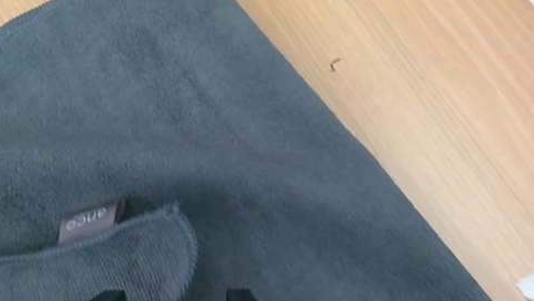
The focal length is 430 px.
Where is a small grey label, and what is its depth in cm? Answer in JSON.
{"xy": [84, 224], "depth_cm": 21.7}
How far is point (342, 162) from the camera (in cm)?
22.3
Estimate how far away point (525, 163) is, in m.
0.226
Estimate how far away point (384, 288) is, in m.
0.210
